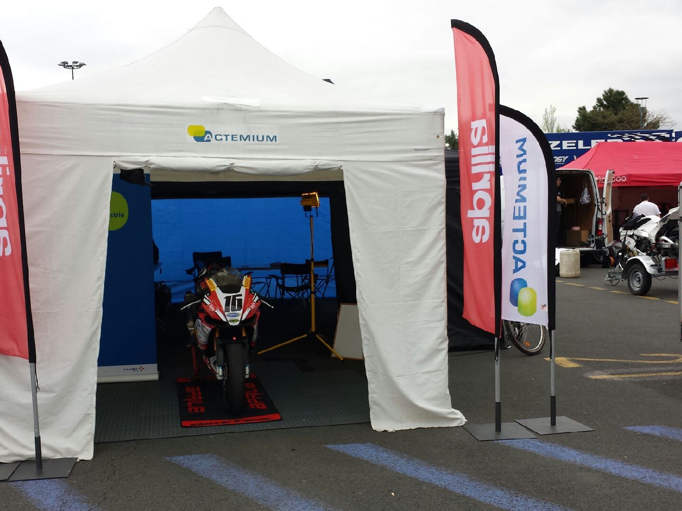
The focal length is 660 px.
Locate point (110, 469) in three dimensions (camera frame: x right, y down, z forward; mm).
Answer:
(-1477, 1373, 4163)

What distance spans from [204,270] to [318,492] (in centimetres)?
307

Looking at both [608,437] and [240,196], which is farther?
[240,196]

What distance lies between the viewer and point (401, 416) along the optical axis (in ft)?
16.3

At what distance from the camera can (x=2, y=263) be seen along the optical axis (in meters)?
4.00

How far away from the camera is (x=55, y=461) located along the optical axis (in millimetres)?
4268

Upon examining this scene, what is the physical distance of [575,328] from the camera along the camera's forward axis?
9293mm

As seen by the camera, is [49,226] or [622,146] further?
[622,146]

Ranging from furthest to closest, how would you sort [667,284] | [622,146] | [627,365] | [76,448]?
[622,146] → [667,284] → [627,365] → [76,448]

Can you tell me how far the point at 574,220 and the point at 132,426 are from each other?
51.7ft

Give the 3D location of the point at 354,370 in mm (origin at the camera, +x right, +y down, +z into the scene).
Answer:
(142, 1187, 6816)

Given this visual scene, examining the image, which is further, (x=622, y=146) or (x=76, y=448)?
(x=622, y=146)

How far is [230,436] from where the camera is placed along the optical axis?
4807 mm

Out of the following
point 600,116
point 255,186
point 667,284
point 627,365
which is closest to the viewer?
point 627,365

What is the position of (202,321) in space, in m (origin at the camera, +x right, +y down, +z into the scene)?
(-1.19, 0.57, 5.62)

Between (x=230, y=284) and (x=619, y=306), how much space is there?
7939mm

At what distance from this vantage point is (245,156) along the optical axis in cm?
476

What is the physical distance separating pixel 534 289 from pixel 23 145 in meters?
3.66

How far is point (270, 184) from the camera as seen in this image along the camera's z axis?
889 centimetres

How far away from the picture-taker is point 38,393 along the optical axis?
4294 mm

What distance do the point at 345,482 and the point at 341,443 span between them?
69cm

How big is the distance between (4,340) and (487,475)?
3156mm

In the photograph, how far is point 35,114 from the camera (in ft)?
14.1
